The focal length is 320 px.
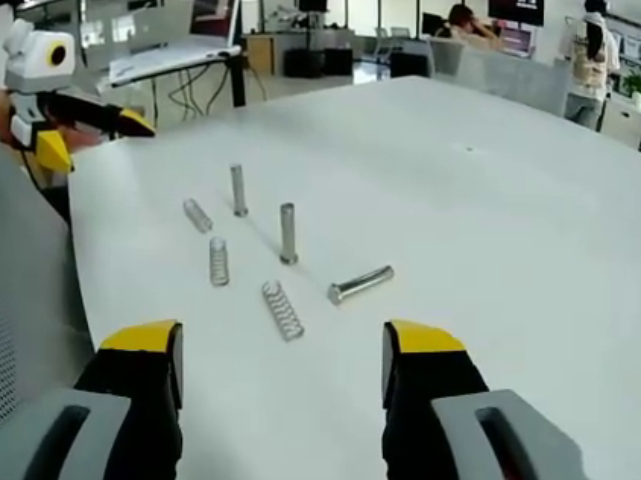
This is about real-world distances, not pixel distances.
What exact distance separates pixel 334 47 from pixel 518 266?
5.464 metres

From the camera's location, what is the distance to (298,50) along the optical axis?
15.283 feet

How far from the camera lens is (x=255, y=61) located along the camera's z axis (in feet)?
15.474

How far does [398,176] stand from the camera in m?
0.433

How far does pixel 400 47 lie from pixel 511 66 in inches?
179.77

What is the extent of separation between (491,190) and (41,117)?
54.0 centimetres

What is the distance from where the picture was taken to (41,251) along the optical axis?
0.242m

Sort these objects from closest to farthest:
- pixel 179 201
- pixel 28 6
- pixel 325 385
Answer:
pixel 325 385 < pixel 179 201 < pixel 28 6

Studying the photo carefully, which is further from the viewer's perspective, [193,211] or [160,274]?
[193,211]

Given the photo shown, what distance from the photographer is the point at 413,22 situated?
176.34 inches

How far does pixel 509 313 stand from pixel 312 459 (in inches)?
7.60

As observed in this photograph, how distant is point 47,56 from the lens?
0.192 m

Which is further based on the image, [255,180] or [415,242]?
[255,180]

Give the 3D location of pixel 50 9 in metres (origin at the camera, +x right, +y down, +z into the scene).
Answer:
(-4.395, -3.672, 2.832)

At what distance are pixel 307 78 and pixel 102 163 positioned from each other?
501.7 centimetres

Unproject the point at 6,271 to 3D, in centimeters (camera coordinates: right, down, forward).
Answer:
(-26.4, 4.3, 17.8)

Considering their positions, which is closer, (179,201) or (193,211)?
(193,211)

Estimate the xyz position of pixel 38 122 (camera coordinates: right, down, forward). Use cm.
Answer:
(-24.3, -9.3, 18.6)

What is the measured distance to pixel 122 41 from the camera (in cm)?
374.3

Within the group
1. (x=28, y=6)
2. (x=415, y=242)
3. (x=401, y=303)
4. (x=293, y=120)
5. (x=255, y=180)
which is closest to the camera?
(x=401, y=303)

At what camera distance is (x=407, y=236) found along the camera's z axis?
0.327 m

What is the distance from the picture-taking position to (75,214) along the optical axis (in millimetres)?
332

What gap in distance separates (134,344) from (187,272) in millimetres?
204
